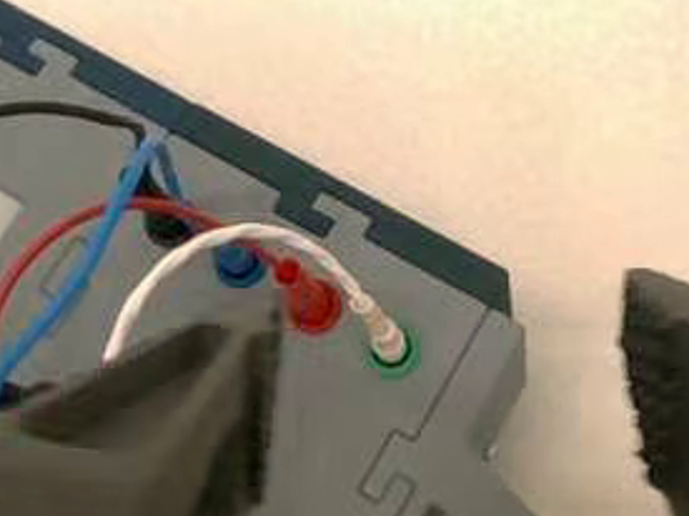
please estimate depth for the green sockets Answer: 26.6 cm
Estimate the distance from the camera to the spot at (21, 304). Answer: 29.0 cm
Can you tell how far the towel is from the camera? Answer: No towel in view, so I can't say.
